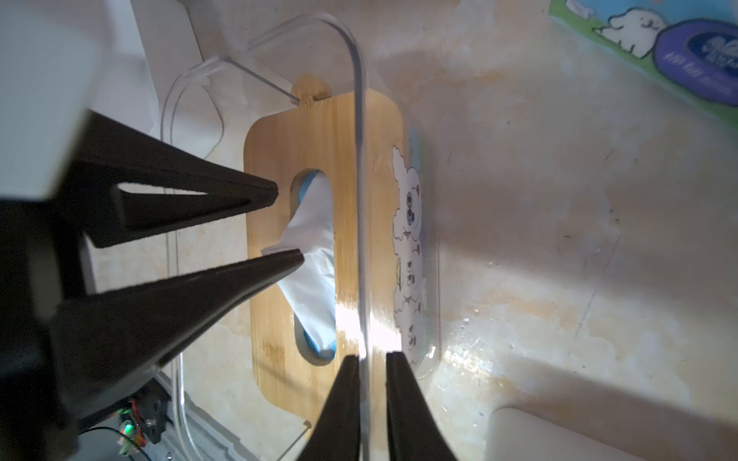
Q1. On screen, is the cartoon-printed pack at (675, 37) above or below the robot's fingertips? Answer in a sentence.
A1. In the photo, the cartoon-printed pack at (675, 37) is above the robot's fingertips.

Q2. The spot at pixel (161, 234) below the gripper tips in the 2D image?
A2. No.

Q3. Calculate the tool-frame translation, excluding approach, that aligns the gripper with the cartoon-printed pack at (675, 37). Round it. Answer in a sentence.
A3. The sideways and vertical offset from the gripper's axis to the cartoon-printed pack at (675, 37) is 11 cm right and 10 cm up.

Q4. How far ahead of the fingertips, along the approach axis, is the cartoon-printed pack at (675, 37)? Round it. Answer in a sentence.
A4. Measured along the approach axis, the fingertips are short of the cartoon-printed pack at (675, 37) by 6 cm.

